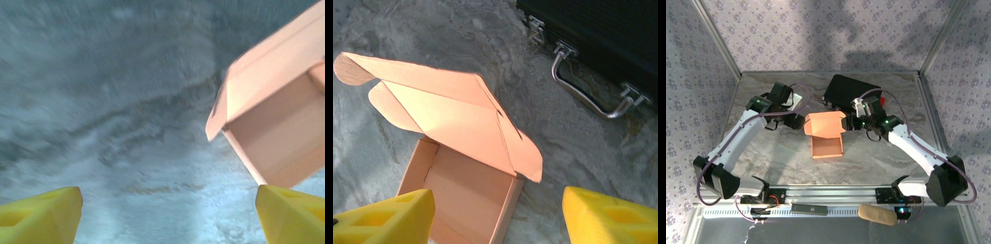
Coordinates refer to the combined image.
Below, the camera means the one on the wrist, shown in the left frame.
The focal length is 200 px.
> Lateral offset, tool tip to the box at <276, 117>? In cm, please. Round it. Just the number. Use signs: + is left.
-16
